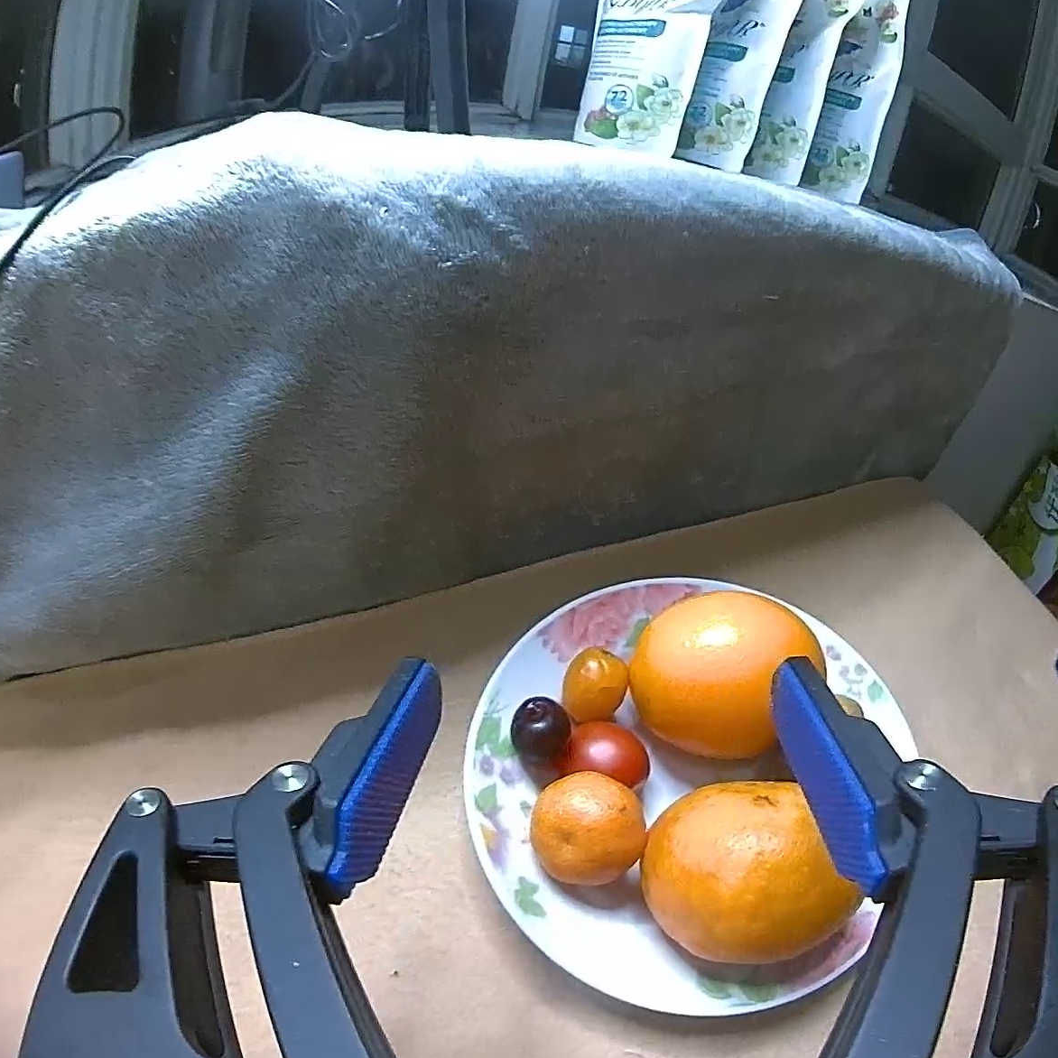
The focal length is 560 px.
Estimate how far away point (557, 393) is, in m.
0.193
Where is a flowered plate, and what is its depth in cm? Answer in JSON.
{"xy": [492, 822], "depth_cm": 15.6}
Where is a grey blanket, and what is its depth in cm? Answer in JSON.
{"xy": [438, 353], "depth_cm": 15.8}
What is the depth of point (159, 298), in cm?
10.9
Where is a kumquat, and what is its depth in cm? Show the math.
Location: (593, 682)
Edges: (565, 673), (622, 701)
Apparent size = √((622 - 565)² + (701 - 673)²) = 64 px
Physical size ≈ 2.4 cm
Distance = focal length × physical size / apparent size = 560 × 2.4 / 64 = 21.0 cm
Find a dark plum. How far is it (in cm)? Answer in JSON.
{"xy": [542, 728], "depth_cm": 17.4}
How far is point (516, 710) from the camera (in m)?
0.181
